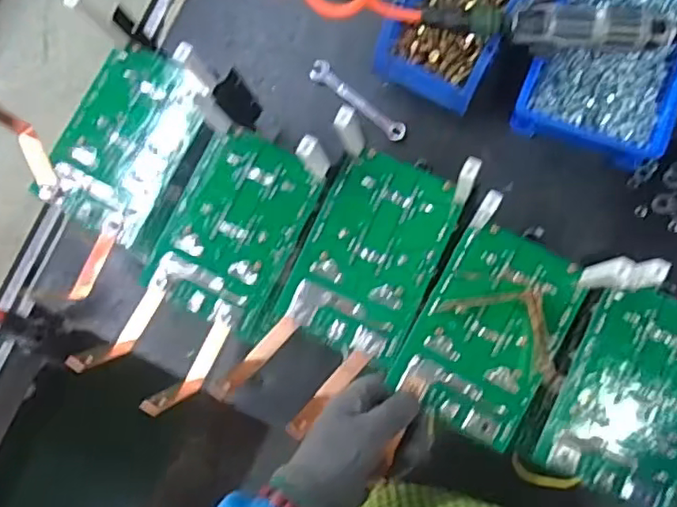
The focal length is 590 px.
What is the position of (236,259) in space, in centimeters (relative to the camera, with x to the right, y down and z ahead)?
(-9.0, 0.5, 52.2)

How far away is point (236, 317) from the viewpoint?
51.7 cm

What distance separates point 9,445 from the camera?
1.36 meters

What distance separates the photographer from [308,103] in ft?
2.18

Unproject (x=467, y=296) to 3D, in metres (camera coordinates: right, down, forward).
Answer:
(0.108, 0.036, 0.495)

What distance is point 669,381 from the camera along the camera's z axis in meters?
0.47

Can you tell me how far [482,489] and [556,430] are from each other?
198mm

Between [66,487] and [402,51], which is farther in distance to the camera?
[66,487]

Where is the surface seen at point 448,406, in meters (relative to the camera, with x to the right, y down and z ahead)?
(0.092, 0.127, 0.489)

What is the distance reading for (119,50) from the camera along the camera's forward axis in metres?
0.55

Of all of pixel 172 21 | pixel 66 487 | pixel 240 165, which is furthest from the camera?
pixel 66 487

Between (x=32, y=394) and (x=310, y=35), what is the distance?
111.0 centimetres

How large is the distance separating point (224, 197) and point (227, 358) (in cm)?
14.2

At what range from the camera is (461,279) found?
1.630ft

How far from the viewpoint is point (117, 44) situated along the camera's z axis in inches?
21.38

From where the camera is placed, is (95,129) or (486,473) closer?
(95,129)

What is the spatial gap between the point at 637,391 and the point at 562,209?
21.5 cm

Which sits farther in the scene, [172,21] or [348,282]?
[172,21]

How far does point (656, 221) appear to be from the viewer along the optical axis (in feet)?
1.98

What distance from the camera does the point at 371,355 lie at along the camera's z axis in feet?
1.64

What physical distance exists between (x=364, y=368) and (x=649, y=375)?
9.11 inches

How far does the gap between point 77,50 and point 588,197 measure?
61.4 cm

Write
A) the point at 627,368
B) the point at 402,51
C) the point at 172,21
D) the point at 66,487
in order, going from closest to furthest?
the point at 627,368
the point at 402,51
the point at 172,21
the point at 66,487
